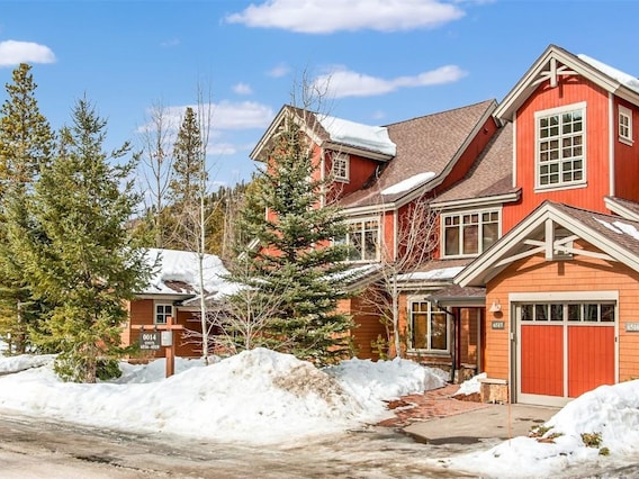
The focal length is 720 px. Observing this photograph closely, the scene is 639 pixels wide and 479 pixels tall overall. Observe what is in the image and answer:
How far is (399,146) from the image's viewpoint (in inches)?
1210

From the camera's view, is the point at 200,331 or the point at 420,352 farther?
the point at 200,331

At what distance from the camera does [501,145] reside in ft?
94.3

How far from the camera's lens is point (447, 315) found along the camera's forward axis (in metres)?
23.8

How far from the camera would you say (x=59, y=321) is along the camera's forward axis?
1888 cm

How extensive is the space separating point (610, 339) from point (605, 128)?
8.02 meters

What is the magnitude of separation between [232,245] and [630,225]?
32.5ft

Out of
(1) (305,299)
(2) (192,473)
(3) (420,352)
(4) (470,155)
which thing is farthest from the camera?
(4) (470,155)

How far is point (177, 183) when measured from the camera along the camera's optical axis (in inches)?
2143

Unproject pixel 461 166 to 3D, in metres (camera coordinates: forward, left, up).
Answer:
(27.93, -5.46, 2.79)

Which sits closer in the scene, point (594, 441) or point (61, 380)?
point (594, 441)

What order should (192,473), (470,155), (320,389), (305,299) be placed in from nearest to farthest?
1. (192,473)
2. (320,389)
3. (305,299)
4. (470,155)

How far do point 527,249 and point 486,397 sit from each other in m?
3.66

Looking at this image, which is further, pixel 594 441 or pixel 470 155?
pixel 470 155

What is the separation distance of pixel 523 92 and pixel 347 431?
13.5 m

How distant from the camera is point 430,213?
26.2m

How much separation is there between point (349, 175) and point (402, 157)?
254 centimetres

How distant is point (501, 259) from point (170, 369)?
8754mm

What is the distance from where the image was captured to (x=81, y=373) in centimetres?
1908

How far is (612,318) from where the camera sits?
1563 centimetres

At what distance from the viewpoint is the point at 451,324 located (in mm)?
23679

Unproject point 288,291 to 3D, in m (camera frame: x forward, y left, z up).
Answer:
(18.66, 0.80, -1.35)

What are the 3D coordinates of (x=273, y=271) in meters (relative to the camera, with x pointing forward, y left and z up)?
(19.22, 1.21, -0.85)
